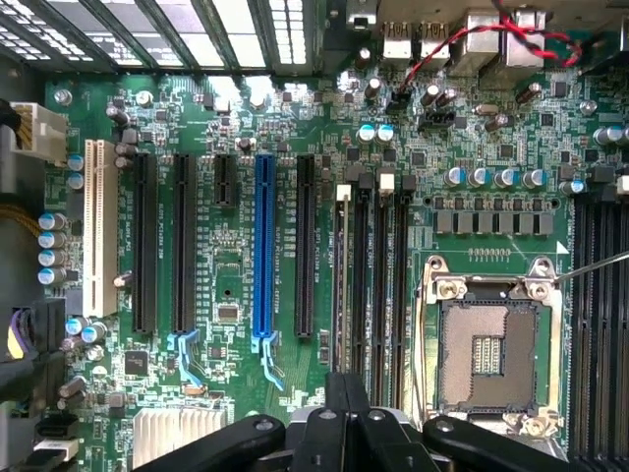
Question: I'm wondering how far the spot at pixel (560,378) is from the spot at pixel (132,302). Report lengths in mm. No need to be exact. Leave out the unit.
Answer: 225

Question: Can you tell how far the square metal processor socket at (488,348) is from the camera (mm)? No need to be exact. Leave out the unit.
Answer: 200

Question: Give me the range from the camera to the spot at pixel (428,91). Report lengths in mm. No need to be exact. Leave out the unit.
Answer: 189

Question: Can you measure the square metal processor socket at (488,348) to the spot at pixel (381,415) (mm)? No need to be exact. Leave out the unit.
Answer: 121

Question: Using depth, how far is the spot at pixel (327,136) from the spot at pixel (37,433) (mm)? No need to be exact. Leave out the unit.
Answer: 213

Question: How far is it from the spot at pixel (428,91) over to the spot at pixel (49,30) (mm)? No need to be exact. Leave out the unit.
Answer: 169

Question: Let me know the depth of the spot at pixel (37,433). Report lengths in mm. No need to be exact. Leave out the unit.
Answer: 196

